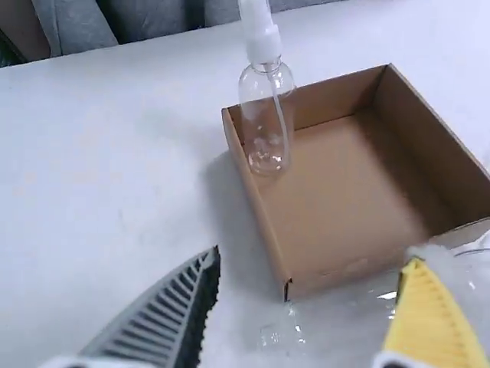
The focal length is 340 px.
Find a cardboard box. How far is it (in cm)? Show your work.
Pixel: (381, 179)
Opposite edges: (329, 79), (396, 264)
Size in the image = √((396 − 329)² + (264 − 79)²) = 197 px
Actual size ≈ 16.3 cm
Distance = focal length × actual size ÷ size in the image = 340 × 16.3 ÷ 197 = 28.1 cm
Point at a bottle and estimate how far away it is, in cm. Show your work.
Pixel: (266, 84)
Opposite edges: (239, 87), (295, 87)
Size in the image = 295 − 239 = 56 px
Actual size ≈ 4.2 cm
Distance = focal length × actual size ÷ size in the image = 340 × 4.2 ÷ 56 = 25.5 cm
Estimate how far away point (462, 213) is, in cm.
26.3
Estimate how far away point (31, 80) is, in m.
0.39
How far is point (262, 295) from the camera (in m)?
0.26
